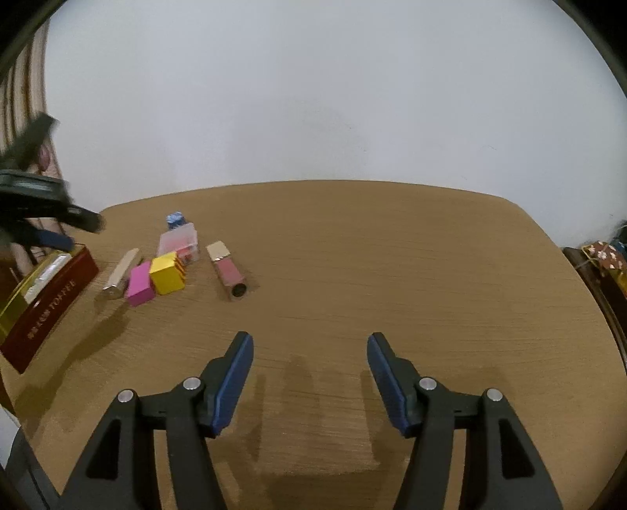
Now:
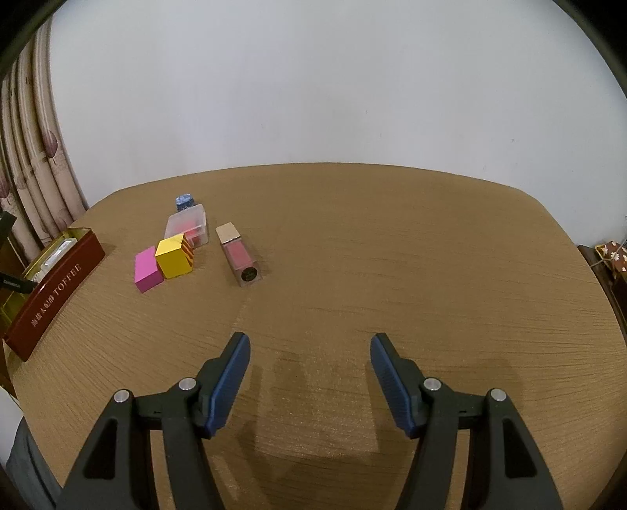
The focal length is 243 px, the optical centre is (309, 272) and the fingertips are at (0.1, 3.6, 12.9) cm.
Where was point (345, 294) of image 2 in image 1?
[331, 305]
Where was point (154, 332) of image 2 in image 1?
[149, 344]
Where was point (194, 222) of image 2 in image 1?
[186, 240]
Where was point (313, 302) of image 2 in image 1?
[301, 313]
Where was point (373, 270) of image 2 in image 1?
[357, 281]
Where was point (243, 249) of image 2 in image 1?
[233, 266]
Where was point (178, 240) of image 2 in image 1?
[171, 258]
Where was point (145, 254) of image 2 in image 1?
[138, 270]
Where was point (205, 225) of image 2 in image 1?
[196, 243]
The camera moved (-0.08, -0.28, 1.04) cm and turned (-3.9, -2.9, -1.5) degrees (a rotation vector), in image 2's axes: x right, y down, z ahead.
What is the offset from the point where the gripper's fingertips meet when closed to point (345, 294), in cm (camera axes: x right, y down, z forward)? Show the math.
Match in image 1: (331, 305)
Lens distortion: small
With the camera's turn undone = (331, 305) rotated by (3.9, 2.9, 1.5) degrees = (343, 289)
Disparity in y = 289 - 294 = -5 px, too small to triangulate
Depth ~ 18.0 cm
Right of the camera = (x - centre x) * depth / focal length = (345 - 309) * 18.0 / 243 = 2.7 cm
Down from the camera = (y - centre y) * depth / focal length = (294 - 272) * 18.0 / 243 = 1.6 cm
Offset = (right, down, depth) - fingertips = (2.7, 1.6, 18.0) - (0.1, 3.6, 12.9) = (2.6, -2.0, 5.1) cm
If I closed now, would that point be between the fingertips? no
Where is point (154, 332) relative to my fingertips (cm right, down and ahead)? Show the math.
Match in image 1: (149, 344)
Lens distortion: too large to triangulate
Depth ~ 16.6 cm
Right of the camera ~ -12.7 cm
Down from the camera ~ 4.9 cm
Offset = (right, down, depth) - fingertips = (-12.7, 4.9, 16.6) - (0.1, 3.6, 12.9) = (-12.8, 1.3, 3.7) cm
If I closed now, would that point be between the fingertips? no
